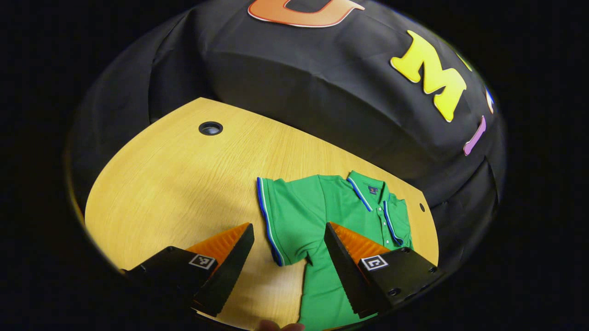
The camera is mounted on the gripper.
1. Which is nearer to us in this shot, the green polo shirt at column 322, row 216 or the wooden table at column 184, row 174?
wooden table
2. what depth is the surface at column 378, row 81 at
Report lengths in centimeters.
26.7
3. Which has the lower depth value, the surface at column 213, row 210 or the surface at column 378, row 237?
surface at column 213, row 210
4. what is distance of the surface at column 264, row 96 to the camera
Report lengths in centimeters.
33.9
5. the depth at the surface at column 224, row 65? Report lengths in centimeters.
26.3
